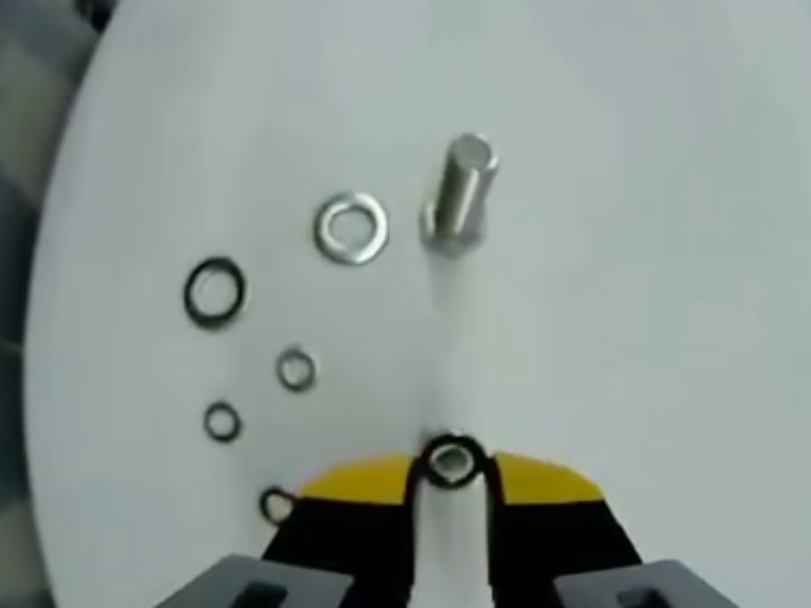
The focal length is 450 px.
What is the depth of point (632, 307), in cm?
21.3
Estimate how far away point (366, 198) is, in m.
0.22
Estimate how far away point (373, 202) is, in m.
0.22
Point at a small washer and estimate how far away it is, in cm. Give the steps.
Position in the image: (345, 204)
Endpoints: (315, 229), (388, 229)
Size in pixels = 388 − 315 = 73 px
Actual size ≈ 3.5 cm
Distance from the camera = focal length × actual size ÷ size in pixels = 450 × 3.5 ÷ 73 = 21.6 cm
